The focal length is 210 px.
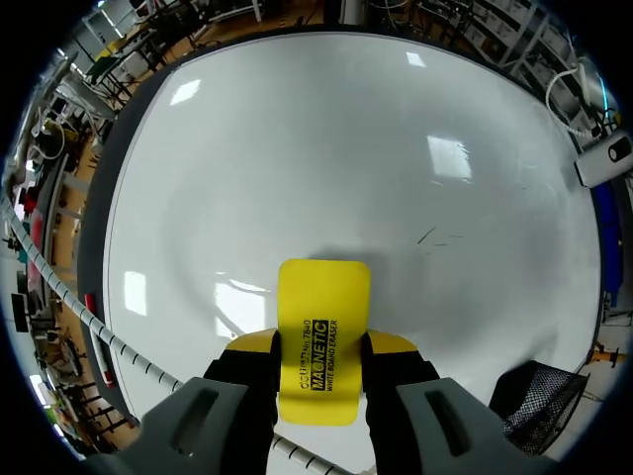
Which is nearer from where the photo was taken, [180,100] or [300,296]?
[300,296]

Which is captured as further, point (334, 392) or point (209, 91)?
point (209, 91)

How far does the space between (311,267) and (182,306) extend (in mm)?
123

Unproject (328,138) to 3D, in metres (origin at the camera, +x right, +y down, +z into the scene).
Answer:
(0.006, -0.086, 0.157)

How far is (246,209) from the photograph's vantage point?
0.150 meters

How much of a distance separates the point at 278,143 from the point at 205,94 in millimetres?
148

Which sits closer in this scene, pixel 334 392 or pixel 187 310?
pixel 334 392

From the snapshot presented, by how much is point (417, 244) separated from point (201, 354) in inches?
7.55

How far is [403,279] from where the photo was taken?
13.7cm

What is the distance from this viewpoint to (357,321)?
0.098 metres

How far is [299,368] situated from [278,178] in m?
0.130

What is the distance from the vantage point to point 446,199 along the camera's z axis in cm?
14.4

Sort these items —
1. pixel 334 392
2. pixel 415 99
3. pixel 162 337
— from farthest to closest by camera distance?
pixel 415 99
pixel 162 337
pixel 334 392

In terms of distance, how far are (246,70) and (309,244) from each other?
23.4cm

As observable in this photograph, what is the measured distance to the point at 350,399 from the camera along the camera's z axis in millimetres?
90

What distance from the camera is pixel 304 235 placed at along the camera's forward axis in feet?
0.474

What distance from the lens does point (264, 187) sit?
152mm

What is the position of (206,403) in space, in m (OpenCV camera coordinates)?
(-0.035, 0.049, 0.042)

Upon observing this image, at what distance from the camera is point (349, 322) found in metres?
0.098

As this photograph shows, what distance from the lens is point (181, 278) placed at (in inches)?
5.64

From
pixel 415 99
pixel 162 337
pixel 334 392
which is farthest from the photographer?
pixel 415 99

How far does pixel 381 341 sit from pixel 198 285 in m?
0.137

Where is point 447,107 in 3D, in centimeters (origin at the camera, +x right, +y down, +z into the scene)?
(13.7, -14.7, 16.1)
